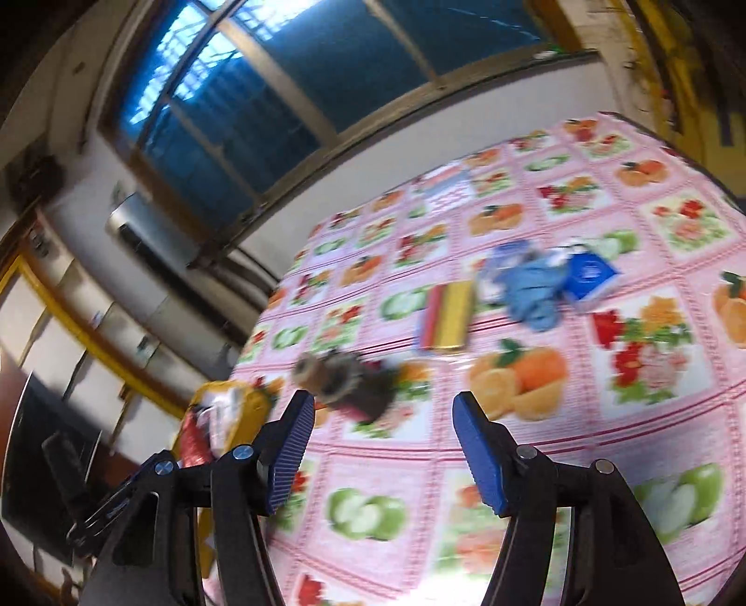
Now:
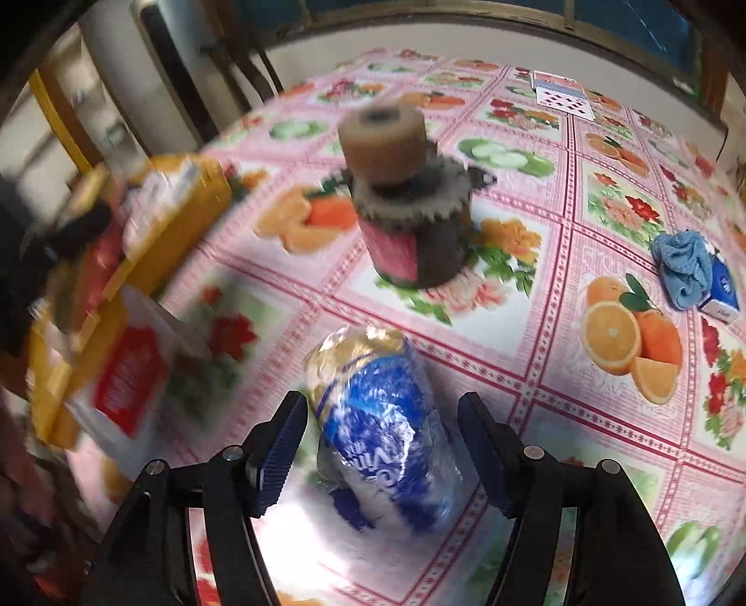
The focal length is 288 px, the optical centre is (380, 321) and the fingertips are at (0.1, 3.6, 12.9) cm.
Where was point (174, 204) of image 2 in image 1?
[235, 419]
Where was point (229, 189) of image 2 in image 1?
[265, 398]
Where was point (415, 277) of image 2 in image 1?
[368, 418]
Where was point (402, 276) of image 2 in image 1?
[363, 420]
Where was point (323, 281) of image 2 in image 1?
[328, 439]
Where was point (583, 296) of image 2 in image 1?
[466, 379]
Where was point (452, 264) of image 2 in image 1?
[381, 405]
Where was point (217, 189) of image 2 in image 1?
[257, 401]
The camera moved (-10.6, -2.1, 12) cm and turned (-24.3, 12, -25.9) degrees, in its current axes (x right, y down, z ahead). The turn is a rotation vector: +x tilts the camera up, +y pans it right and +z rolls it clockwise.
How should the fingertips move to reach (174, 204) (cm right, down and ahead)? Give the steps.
Match in image 1: (235, 419)
Lens distortion: too large to triangulate
Estimated depth ≈ 17.9 cm
Right of the camera ≈ -17.1 cm
Down from the camera ≈ -9.7 cm
From the fingertips = (right, down, depth) - fingertips = (-17.1, -9.7, 17.9) - (0.1, 3.6, 12.9) = (-17.2, -13.3, 5.0) cm
Would the fingertips close on that exact spot? no
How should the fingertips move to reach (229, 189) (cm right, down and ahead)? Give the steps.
Match in image 1: (265, 398)
Lens distortion: too large to triangulate
Estimated depth ≈ 21.9 cm
Right of the camera ≈ -14.0 cm
Down from the camera ≈ -12.1 cm
From the fingertips = (right, down, depth) - fingertips = (-14.0, -12.1, 21.9) - (0.1, 3.6, 12.9) = (-14.1, -15.7, 9.0) cm
Would the fingertips close on that exact spot? no
